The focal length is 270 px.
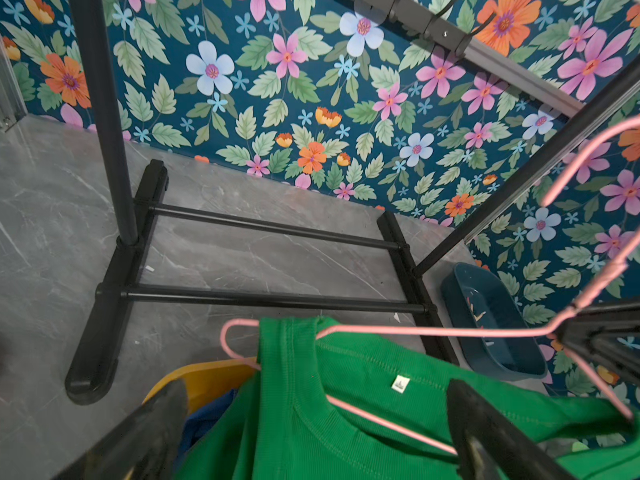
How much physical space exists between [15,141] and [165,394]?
657mm

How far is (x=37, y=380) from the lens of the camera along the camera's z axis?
0.30m

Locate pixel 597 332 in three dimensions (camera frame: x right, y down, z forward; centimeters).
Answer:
(15.3, 4.7, 14.5)

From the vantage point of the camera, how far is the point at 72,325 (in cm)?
34.2

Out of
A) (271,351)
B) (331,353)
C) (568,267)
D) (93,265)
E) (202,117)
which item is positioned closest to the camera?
(271,351)

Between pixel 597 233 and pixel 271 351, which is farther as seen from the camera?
pixel 597 233

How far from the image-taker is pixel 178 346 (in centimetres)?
37.3

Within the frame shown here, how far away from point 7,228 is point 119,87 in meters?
0.30

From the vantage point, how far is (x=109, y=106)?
261mm

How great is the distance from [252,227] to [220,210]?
2.94 inches

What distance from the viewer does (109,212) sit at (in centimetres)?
45.7

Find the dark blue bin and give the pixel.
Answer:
[503,358]

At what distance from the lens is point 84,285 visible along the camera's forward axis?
14.78 inches

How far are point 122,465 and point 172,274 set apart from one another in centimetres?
41.5

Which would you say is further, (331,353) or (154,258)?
(154,258)

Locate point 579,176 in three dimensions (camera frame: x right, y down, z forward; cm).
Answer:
(64.2, -14.7, 66.0)

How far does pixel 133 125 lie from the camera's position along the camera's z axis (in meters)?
0.57

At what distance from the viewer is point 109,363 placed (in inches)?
12.36
